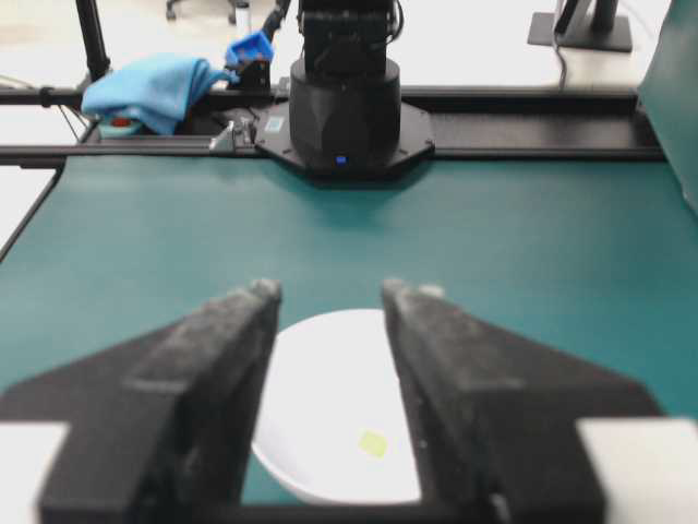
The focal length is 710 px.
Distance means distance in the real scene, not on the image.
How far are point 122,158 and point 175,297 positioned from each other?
0.262 m

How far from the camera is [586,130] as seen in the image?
87.9 cm

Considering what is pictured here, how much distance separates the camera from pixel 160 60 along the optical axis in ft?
2.655

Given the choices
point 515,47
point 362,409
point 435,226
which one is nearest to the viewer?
point 362,409

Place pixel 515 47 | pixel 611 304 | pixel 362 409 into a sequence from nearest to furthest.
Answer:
pixel 362 409 < pixel 611 304 < pixel 515 47

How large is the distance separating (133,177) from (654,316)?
520 millimetres

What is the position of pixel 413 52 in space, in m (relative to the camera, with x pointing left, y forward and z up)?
(-0.111, 1.136, 0.350)

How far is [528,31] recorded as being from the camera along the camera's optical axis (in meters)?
1.239

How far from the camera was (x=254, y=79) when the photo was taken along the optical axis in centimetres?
90.1

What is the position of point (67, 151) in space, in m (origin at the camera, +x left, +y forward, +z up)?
(0.301, 0.769, 0.131)

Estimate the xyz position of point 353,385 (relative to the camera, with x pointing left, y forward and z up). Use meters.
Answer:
(-0.006, 0.481, -0.077)

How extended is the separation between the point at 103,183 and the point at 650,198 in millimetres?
565

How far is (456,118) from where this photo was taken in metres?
0.901

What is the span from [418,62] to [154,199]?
553 millimetres

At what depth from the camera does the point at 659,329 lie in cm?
56.1

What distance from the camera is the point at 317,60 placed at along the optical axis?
26.80 inches

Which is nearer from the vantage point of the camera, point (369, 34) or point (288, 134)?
point (369, 34)

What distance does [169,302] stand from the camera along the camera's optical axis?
580 millimetres

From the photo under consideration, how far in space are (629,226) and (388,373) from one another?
0.337 metres

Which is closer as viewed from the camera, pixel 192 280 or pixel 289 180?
pixel 192 280

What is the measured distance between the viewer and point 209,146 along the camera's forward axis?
770mm

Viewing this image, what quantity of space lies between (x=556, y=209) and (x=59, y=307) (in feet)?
1.547

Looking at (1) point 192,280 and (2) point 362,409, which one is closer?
(2) point 362,409
